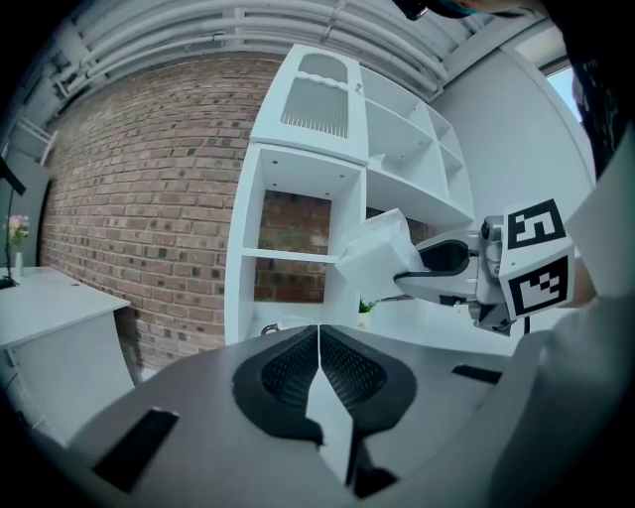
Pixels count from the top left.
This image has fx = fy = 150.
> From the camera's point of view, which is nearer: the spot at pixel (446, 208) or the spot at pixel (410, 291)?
the spot at pixel (410, 291)
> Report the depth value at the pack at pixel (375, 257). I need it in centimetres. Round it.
about 18 cm
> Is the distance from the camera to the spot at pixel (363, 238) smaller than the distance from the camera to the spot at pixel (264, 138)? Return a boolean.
true
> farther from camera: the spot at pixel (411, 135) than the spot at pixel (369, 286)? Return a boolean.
true
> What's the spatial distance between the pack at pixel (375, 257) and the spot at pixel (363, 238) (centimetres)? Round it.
about 3 cm
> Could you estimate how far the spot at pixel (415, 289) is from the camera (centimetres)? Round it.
about 16 cm
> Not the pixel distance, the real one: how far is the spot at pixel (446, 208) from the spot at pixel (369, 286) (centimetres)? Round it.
about 60 cm
